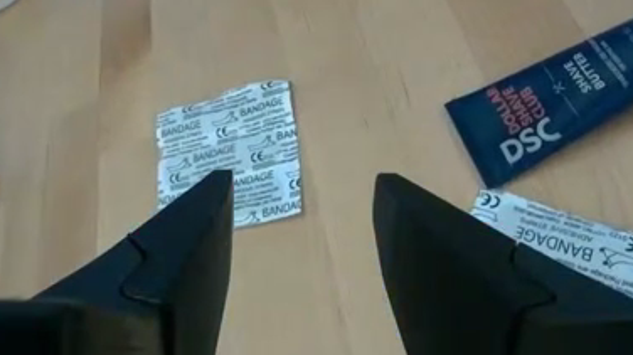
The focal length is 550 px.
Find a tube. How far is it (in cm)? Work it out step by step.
Pixel: (534, 111)
Edge pixels: (576, 46), (612, 116)
Apparent span = sqrt((612 - 576)^2 + (116 - 46)^2) = 79 px
True span ≈ 3.2 cm
Distance = focal length * true span / apparent span = 550 * 3.2 / 79 = 22.3 cm
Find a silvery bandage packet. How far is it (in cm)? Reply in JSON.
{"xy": [231, 133], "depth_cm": 31.5}
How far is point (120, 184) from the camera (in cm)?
33.8
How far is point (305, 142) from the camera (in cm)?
29.0
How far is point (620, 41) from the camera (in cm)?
21.4
